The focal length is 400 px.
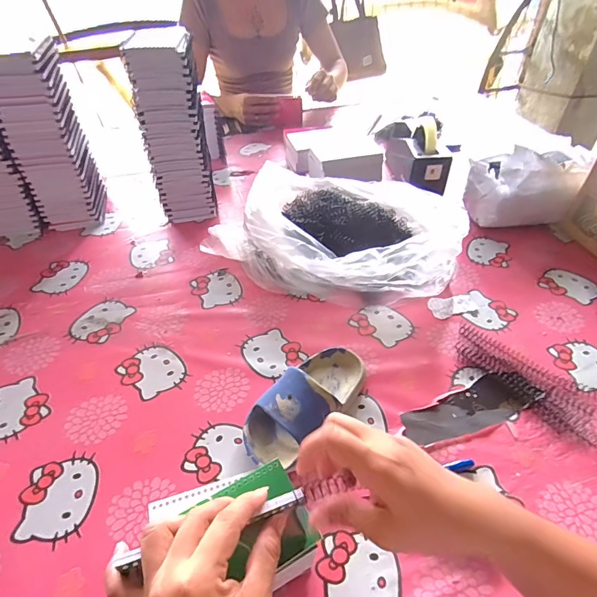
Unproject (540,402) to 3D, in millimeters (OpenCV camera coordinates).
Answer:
(288, 124, 482)

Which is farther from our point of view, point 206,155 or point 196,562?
point 206,155

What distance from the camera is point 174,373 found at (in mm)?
520

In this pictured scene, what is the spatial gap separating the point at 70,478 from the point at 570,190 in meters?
0.85

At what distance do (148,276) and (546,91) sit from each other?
217.9cm

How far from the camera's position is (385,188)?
71.6cm

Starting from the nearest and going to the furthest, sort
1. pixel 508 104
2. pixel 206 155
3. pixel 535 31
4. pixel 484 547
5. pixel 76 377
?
pixel 484 547
pixel 76 377
pixel 206 155
pixel 535 31
pixel 508 104

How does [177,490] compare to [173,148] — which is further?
[173,148]

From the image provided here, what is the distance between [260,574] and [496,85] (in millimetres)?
2627

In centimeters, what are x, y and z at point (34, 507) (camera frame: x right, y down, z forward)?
(-26.5, 21.0, 40.5)

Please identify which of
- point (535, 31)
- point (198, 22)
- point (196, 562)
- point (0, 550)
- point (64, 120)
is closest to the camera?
point (196, 562)

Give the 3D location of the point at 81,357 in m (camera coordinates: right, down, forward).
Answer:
(-0.290, 0.079, 0.541)

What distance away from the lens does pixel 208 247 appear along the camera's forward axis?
686 mm

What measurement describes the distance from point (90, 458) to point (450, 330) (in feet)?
1.57

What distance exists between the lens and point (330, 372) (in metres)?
0.51

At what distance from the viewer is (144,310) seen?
60.3 centimetres

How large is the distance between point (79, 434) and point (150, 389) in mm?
89

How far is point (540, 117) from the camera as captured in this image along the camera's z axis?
2.05 metres

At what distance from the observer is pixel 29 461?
0.44 metres

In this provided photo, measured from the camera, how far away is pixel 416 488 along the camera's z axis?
0.26 meters

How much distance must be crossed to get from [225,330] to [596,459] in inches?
18.32

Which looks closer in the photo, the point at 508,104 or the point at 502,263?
the point at 502,263

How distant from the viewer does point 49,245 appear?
2.368ft
